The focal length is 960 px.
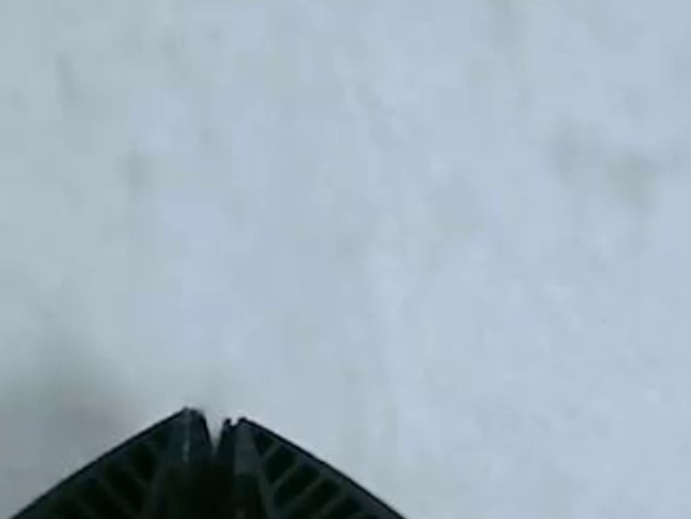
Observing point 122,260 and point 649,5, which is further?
point 649,5

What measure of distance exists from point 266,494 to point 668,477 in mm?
78

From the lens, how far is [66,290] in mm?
135

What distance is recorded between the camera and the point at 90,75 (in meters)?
0.140

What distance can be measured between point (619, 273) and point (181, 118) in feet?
0.244

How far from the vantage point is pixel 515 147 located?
0.159m

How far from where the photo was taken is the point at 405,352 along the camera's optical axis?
14.8cm

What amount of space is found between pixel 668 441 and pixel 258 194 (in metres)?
0.077

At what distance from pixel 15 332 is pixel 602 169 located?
3.79 inches

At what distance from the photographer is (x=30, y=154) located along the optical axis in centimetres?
13.6

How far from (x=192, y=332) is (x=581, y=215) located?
66mm

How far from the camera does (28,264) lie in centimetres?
13.3

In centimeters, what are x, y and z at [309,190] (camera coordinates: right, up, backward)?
(-0.6, 1.1, -14.8)

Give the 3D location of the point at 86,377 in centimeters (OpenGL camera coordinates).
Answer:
(-3.7, -1.7, -13.4)

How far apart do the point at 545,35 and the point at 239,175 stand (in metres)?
0.057

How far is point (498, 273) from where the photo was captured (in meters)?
0.155

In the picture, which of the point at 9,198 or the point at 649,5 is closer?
the point at 9,198

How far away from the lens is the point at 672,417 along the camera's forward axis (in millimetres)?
160

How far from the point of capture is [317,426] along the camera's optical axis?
14.3 centimetres

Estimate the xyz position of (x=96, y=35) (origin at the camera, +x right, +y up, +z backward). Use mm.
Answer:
(-37, 33, -141)
